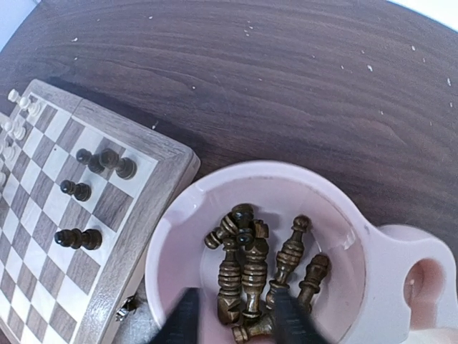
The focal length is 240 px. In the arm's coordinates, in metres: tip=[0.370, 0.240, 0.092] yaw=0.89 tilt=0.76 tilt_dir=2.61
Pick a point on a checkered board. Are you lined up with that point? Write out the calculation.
Checkered board: pixel (50, 279)
Spot straight below the gripper: (249, 282)
Offset right in the picture ≈ -0.175 m
Offset up in the picture ≈ -0.018 m
Picture right, in the arm's axes = (cos(yaw), sin(yaw)) = (cos(0.89), sin(0.89)) = (0.629, 0.777)
Picture up, in the arm's axes = (-sin(yaw), cos(yaw)) = (-0.777, 0.629)
Move = offset right × picture right + offset up × picture up = -0.175 × (0.629, 0.777) + (-0.018) × (-0.777, 0.629) = (-0.096, -0.147) m
Goal = tip + move = (0.370, 0.240) + (-0.096, -0.147) = (0.274, 0.093) m
Distance to move = √((-0.096)² + (-0.147)²) = 0.176 m
Lined up (within 0.02 m)? 0.176 ≥ 0.02, so no
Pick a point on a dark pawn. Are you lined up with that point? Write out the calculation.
Dark pawn: pixel (89, 239)
Spot straight below the gripper: (249, 282)
Offset right in the picture ≈ -0.113 m
Offset up in the picture ≈ 0.024 m
Picture right, in the arm's axes = (cos(yaw), sin(yaw)) = (cos(0.89), sin(0.89)) = (0.629, 0.777)
Picture up, in the arm's axes = (-sin(yaw), cos(yaw)) = (-0.777, 0.629)
Move = offset right × picture right + offset up × picture up = -0.113 × (0.629, 0.777) + 0.024 × (-0.777, 0.629) = (-0.090, -0.073) m
Goal = tip + move = (0.370, 0.240) + (-0.090, -0.073) = (0.280, 0.167) m
Distance to move = √((-0.090)² + (-0.073)²) = 0.116 m
Lined up (within 0.02 m)? 0.116 ≥ 0.02, so no
